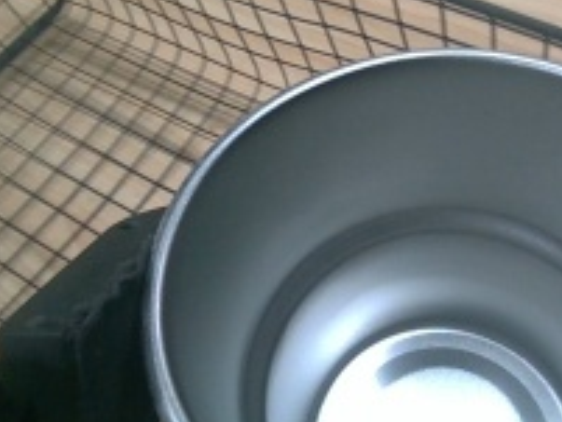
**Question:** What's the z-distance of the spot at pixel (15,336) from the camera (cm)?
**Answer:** 6.6cm

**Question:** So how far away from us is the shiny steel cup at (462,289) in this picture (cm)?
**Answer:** 11.2cm

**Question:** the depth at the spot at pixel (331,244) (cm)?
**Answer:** 10.6cm

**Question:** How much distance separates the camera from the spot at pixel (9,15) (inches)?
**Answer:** 11.5in

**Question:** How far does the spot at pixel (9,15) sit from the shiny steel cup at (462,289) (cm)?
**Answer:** 25.8cm

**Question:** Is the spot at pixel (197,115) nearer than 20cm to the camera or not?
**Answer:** no

